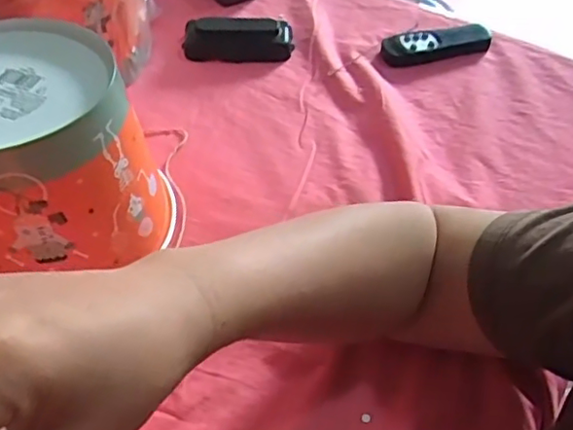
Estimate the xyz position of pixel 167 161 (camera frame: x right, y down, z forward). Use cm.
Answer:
(-9.9, -4.4, 50.9)

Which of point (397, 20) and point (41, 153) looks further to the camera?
point (397, 20)

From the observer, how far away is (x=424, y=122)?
0.551m

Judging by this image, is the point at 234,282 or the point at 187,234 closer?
the point at 234,282

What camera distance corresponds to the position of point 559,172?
506mm

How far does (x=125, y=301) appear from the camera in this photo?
0.209m

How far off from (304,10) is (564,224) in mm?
448

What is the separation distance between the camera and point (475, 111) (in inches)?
21.89

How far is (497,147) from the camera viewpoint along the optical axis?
0.527 meters

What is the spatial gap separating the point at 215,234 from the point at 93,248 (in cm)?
9.8

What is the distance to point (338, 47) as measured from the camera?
2.027 ft

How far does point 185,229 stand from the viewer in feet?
1.518

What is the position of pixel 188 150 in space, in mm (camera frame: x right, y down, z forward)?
(-84, -55, 519)

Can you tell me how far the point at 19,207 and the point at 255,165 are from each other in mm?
200

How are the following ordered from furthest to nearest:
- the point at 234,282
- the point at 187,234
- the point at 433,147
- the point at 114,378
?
1. the point at 433,147
2. the point at 187,234
3. the point at 234,282
4. the point at 114,378

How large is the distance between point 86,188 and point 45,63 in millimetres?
91

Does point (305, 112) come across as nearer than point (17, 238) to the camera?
No

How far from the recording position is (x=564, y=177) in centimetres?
50.3

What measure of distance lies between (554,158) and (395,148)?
14.5 cm

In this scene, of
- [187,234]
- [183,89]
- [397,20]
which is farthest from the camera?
[397,20]

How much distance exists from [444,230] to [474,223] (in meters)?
0.023

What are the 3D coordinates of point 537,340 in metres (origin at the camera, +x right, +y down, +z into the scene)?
(0.132, 0.066, 0.308)

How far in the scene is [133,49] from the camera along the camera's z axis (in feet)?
1.855
